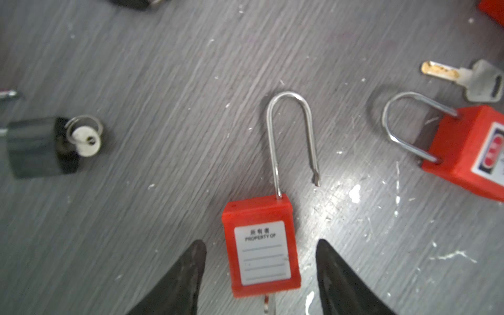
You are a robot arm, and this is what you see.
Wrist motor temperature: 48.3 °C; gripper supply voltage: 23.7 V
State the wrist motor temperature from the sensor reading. The wrist motor temperature is 48.3 °C.
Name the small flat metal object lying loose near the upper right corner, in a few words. A key.
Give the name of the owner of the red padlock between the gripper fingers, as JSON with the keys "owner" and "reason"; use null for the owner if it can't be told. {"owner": null, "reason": "The photo doesn't show who owns the padlock."}
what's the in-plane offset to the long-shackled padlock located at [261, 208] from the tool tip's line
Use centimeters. 0.3 cm to the right and 1.8 cm up should do it.
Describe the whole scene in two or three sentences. Several padlocks lie on a grey, slightly shiny surface, including red ones with metal shackles and a dark one at the left. The red padlock near the middle has its shackle open and sits between the two dark gripper fingers at the bottom edge. A loose key lies near the upper right.
